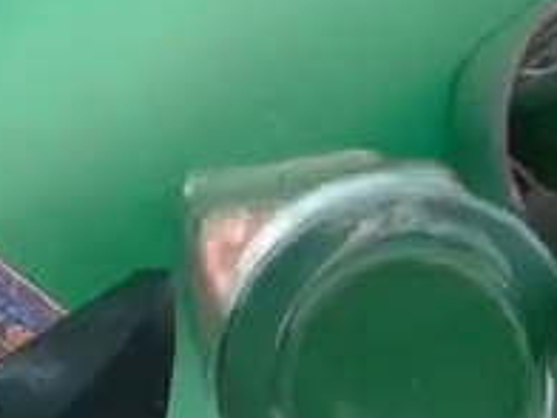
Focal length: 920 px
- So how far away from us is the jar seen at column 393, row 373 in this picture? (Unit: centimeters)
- 10.4 cm
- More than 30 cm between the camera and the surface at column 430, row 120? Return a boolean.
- false
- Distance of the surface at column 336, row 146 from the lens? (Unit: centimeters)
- 21.5 cm
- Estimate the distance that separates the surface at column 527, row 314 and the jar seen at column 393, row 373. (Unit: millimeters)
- 17 mm
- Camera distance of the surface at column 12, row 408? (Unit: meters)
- 0.071 m
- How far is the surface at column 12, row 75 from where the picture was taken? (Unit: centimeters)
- 21.2 cm
